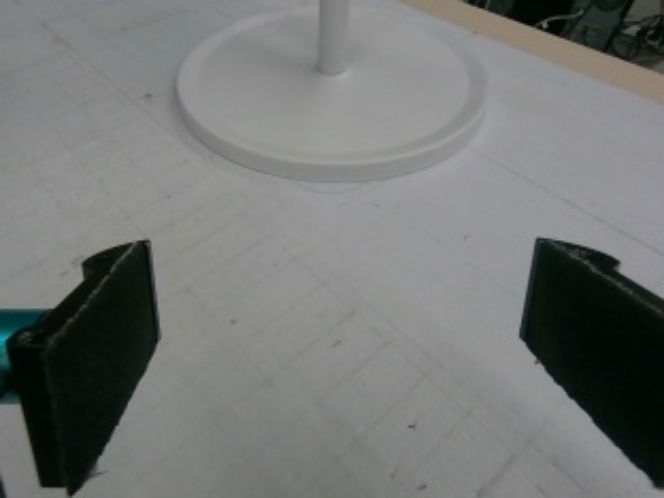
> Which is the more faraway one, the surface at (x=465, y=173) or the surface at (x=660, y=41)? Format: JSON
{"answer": "surface at (x=660, y=41)"}
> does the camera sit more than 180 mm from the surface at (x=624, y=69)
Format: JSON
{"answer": true}
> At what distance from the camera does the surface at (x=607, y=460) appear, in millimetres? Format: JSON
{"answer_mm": 160}
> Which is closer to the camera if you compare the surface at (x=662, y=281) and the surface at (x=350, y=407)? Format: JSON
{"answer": "surface at (x=350, y=407)"}
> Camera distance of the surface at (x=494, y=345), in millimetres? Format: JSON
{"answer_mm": 188}
